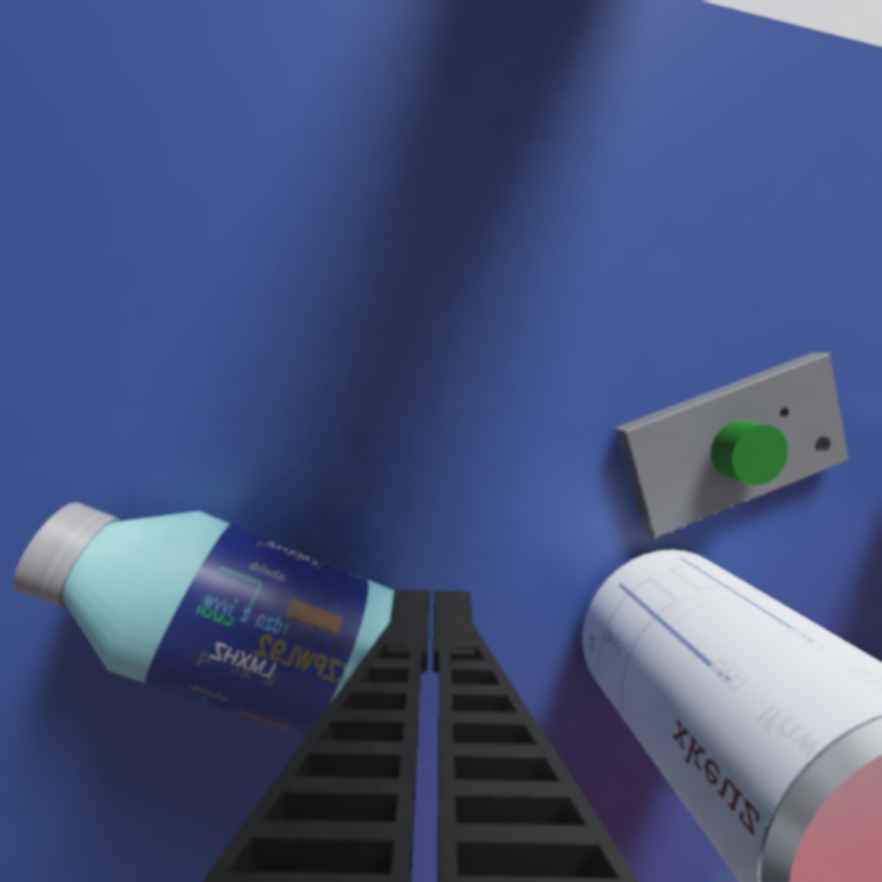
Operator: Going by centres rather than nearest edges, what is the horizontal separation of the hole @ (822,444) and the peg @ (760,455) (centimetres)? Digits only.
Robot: 4.1
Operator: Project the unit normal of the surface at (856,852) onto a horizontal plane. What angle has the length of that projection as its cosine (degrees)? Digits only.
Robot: 90
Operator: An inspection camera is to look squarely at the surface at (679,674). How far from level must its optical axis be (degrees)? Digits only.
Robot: 0
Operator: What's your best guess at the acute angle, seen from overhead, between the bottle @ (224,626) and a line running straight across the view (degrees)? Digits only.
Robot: 27
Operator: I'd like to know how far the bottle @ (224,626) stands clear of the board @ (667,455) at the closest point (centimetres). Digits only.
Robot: 10.6
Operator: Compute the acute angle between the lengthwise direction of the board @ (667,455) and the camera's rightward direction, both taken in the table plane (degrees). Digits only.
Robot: 19
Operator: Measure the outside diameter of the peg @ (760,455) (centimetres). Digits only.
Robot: 2.5
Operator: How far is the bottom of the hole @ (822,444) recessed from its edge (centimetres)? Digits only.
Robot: 0.4
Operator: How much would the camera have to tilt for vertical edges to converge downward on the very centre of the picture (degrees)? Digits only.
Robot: 12
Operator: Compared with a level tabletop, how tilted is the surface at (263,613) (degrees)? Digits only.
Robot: 36
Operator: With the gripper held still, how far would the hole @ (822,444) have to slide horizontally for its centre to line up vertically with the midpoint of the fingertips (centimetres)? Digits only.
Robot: 18.0
